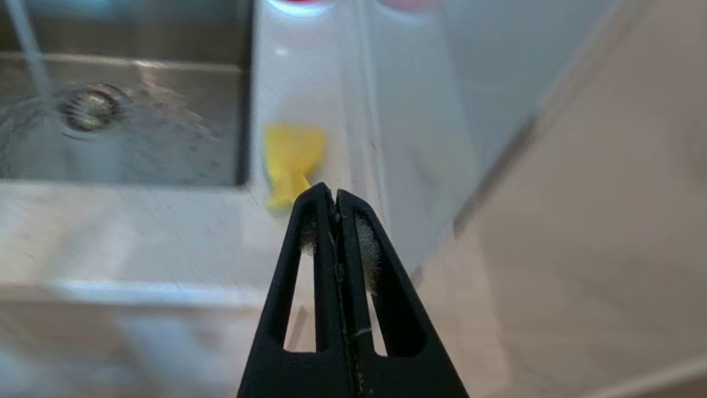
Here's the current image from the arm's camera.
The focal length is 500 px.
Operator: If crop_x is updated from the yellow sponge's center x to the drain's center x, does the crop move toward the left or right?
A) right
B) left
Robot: B)
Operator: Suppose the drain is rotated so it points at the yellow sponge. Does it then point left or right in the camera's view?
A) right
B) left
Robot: A)
